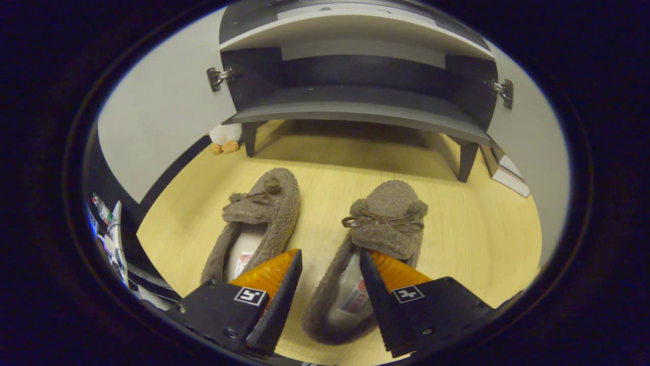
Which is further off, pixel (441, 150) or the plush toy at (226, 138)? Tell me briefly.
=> I think the plush toy at (226, 138).
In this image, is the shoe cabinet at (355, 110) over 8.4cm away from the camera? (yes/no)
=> yes
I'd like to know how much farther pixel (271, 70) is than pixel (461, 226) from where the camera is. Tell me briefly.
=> 14cm.
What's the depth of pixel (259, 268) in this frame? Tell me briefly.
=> That's 10cm.
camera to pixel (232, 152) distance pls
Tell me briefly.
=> I'd say 37cm.
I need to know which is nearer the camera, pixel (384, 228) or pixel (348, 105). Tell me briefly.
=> Pretty sure it's pixel (384, 228).
